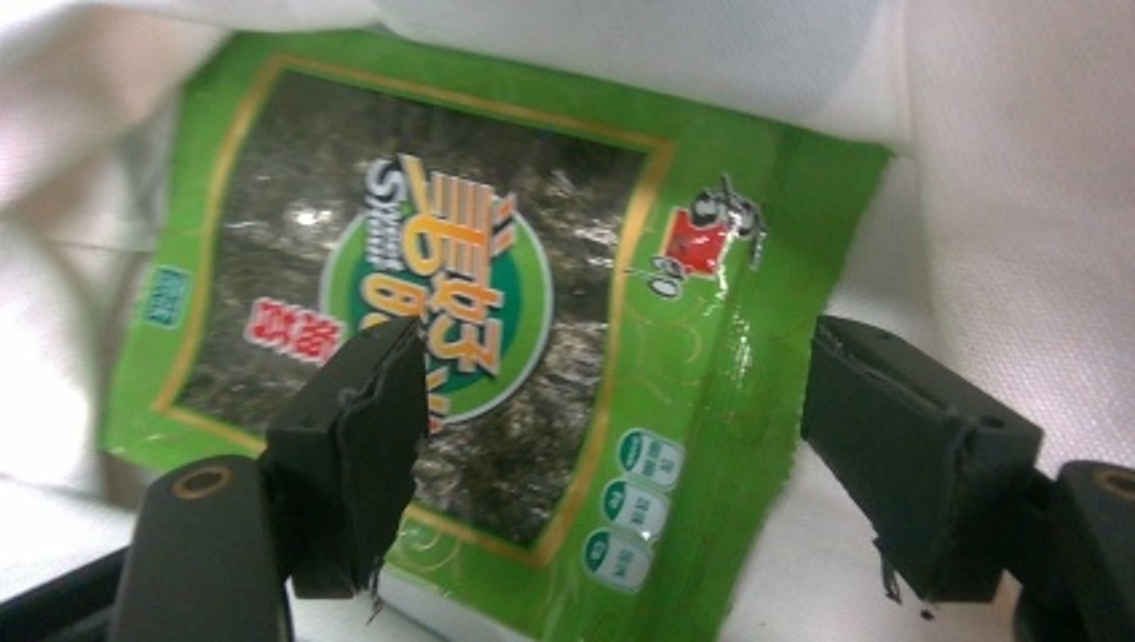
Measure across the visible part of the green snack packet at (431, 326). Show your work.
Physical span ≈ 14.1 cm
Edge pixels: (155, 260), (796, 414)
Span in the image = √((796 - 155)² + (414 - 260)²) = 659 px
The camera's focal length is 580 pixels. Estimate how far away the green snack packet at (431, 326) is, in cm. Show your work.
Depth = focal length · physical span / span in the image = 580 · 14.1 / 659 = 12.4 cm
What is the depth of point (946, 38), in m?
0.086
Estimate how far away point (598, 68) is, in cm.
11.1
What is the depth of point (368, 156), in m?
0.125
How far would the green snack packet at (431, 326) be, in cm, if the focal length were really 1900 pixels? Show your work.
Depth = focal length · physical span / span in the image = 1900 · 14.1 / 659 = 40.7 cm
